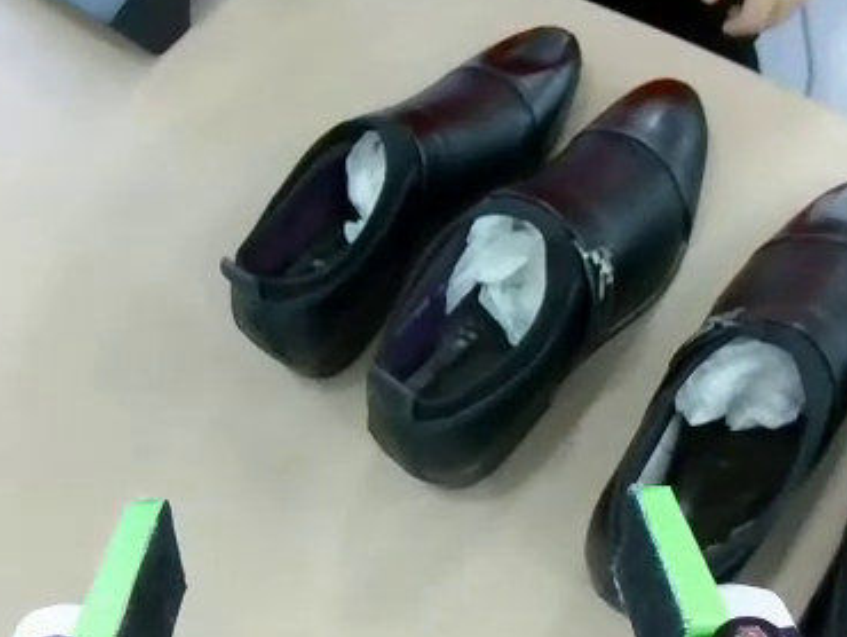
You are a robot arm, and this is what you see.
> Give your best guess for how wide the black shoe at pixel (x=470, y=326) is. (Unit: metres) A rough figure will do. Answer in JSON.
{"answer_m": 0.09}
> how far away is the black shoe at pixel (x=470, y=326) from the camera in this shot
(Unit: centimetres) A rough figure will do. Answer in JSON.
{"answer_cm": 43}
